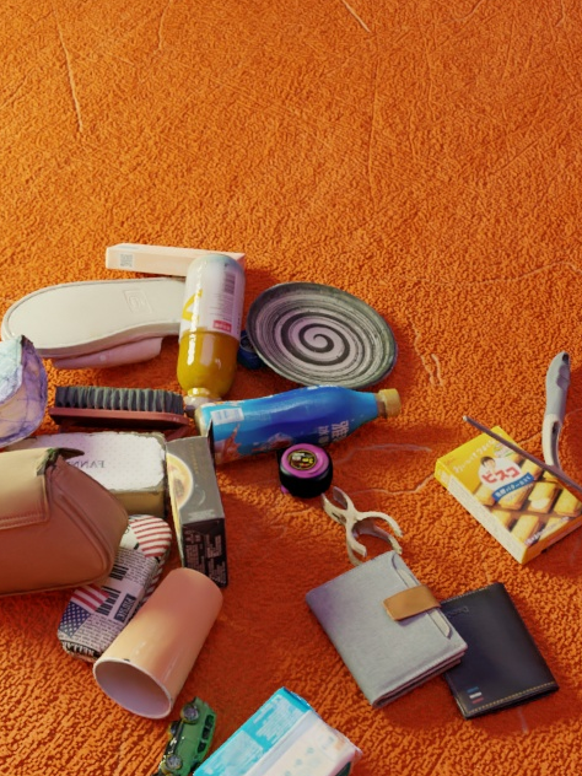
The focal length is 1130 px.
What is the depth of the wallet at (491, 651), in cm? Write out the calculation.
Endpoints: (469, 591), (510, 706)
True size ≈ 11.3 cm
Apparent size = √((510 − 469)² + (706 − 591)²) = 122 px
Depth = focal length × true size ÷ apparent size = 1130 × 11.3 ÷ 122 = 104.7 cm
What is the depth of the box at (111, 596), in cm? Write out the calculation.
Endpoints: (165, 521), (67, 653)
True size ≈ 15.6 cm
Apparent size = √((165 − 67)² + (653 − 521)²) = 164 px
Depth = focal length × true size ÷ apparent size = 1130 × 15.6 ÷ 164 = 107.5 cm
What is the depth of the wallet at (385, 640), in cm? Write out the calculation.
Endpoints: (350, 569), (421, 683)
True size ≈ 12.5 cm
Apparent size = √((421 − 350)² + (683 − 569)²) = 134 px
Depth = focal length × true size ÷ apparent size = 1130 × 12.5 ÷ 134 = 105.4 cm
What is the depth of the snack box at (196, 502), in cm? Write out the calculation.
Endpoints: (197, 435), (223, 587)
True size ≈ 15.0 cm
Apparent size = √((223 − 197)² + (587 − 435)²) = 154 px
Depth = focal length × true size ÷ apparent size = 1130 × 15.0 ÷ 154 = 110.1 cm
